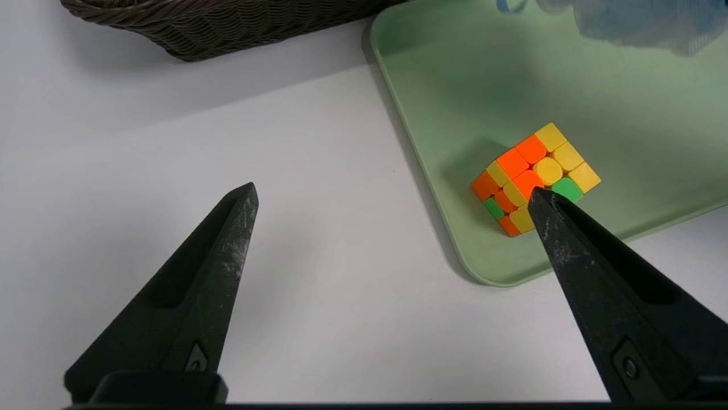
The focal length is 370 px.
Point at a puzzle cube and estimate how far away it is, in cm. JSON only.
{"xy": [544, 164], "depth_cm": 25.4}
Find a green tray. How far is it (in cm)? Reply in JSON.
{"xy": [491, 73], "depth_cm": 33.6}
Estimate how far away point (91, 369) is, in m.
0.06
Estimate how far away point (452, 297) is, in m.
0.28
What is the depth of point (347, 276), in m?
0.28
